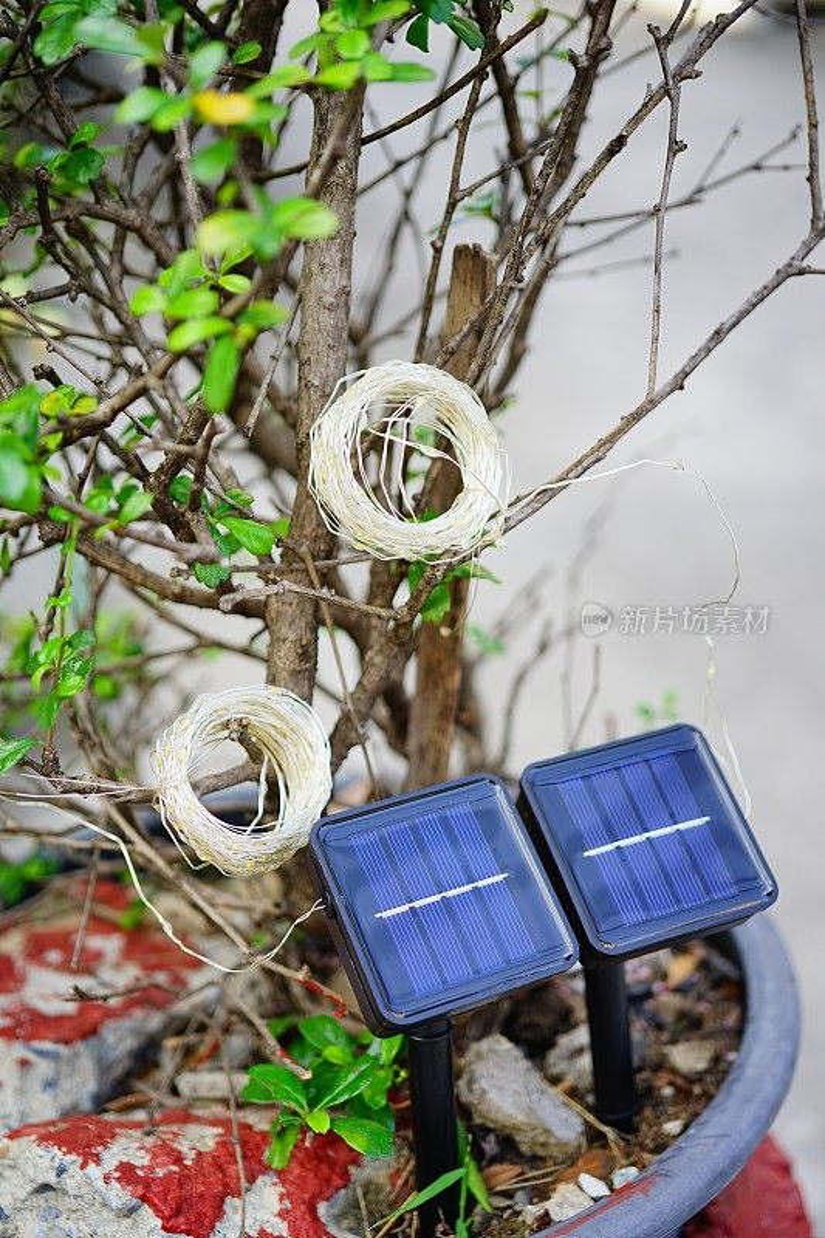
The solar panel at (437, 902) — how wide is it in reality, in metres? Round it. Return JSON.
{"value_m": 0.10}
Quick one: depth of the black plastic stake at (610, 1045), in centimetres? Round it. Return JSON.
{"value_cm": 76}
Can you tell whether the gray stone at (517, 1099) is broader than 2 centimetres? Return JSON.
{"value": true}
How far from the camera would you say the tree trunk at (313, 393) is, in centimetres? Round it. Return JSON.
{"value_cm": 73}
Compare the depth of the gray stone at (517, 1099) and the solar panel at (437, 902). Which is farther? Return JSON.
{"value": "gray stone"}
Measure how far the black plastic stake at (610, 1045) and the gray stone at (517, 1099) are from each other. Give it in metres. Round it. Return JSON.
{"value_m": 0.06}
